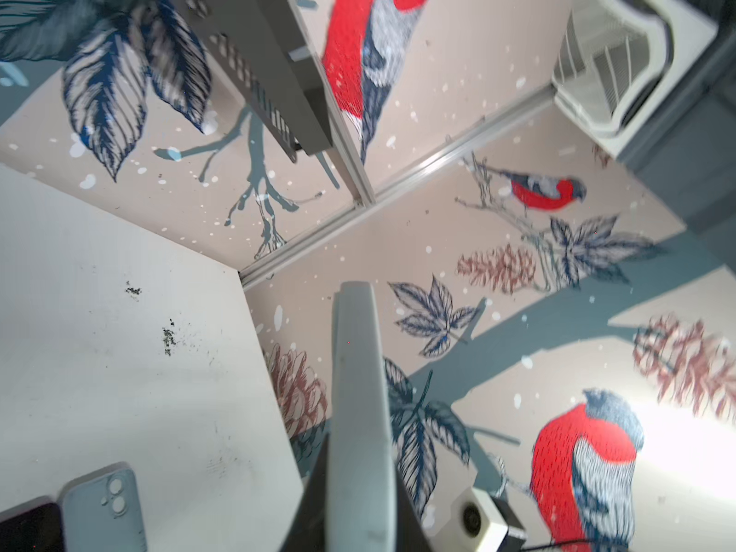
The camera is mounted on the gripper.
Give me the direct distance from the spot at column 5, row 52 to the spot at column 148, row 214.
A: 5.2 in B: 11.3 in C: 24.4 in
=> B
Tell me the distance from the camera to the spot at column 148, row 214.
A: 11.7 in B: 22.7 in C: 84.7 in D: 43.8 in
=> B
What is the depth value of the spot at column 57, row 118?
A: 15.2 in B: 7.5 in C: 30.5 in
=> A
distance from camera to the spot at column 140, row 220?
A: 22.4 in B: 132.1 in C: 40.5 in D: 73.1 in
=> A
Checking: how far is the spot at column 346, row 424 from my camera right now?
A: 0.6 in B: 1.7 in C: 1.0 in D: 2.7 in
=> D
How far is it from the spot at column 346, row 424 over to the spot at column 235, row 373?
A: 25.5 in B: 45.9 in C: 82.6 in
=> A
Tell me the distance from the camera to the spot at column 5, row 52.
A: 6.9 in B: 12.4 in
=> B
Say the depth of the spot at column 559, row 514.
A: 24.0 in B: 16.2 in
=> A
